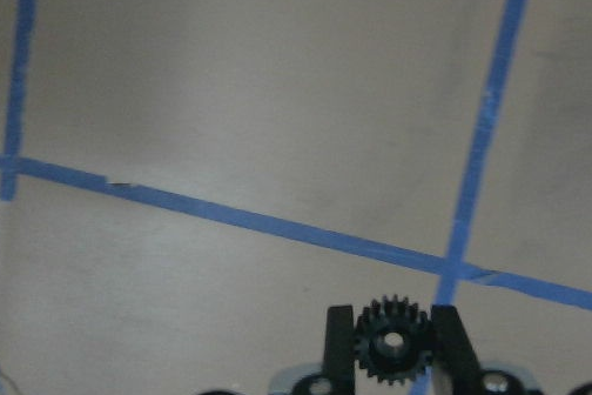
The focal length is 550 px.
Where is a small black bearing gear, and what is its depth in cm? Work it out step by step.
Position in the image: (394, 336)
Opposite edges: (394, 295), (394, 381)
Apparent size = 381 − 295 = 86 px
Real size ≈ 2.2 cm
Depth = focal length × real size ÷ apparent size = 550 × 2.2 ÷ 86 = 14.1 cm
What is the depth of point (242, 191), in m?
0.294
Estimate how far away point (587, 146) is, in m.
0.278
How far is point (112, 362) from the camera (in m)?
0.316
